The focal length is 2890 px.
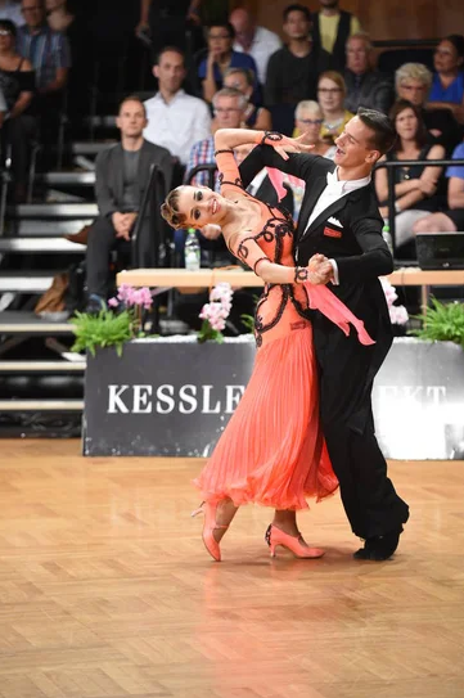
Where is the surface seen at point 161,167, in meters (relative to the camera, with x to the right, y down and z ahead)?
(-0.43, -1.11, 17.68)

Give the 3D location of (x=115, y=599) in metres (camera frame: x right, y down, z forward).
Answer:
(-0.37, 0.79, 9.17)

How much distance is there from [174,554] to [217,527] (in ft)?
1.13

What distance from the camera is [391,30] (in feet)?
75.3

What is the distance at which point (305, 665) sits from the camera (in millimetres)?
7683

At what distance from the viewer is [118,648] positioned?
316 inches

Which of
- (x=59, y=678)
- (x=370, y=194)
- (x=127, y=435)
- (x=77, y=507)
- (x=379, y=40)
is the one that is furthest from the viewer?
(x=379, y=40)

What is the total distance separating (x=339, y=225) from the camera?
9921 millimetres

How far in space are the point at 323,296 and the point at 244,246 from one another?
0.32 m

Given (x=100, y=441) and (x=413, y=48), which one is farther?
(x=413, y=48)

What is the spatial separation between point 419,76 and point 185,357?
4166 millimetres

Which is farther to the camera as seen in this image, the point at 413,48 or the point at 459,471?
the point at 413,48

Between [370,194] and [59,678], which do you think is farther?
[370,194]

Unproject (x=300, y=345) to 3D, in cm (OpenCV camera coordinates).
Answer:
(24, -1, 1016)

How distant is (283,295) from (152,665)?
2.72 metres

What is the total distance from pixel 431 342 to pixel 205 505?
4.63 metres

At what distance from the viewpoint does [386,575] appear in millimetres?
9847

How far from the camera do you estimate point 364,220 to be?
9811 mm

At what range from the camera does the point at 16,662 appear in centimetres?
780

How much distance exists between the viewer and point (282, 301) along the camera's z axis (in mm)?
10195

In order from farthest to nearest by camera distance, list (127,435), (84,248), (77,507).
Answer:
(84,248), (127,435), (77,507)

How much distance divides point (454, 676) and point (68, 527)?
14.0 ft

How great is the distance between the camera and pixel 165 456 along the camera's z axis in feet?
49.6
